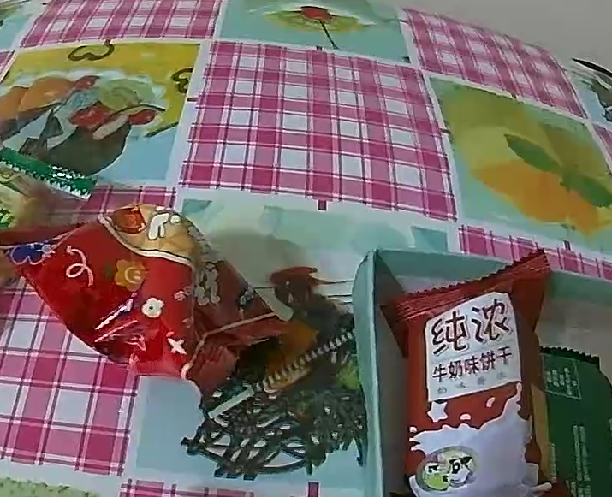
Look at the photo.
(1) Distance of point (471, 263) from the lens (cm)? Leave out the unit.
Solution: 18.4
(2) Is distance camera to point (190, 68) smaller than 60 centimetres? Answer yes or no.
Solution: Yes.
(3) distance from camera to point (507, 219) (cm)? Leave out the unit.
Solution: 23.8
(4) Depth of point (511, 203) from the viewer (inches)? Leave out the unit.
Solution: 9.6
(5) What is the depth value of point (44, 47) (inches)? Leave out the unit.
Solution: 11.2
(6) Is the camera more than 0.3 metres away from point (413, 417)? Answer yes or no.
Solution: No.
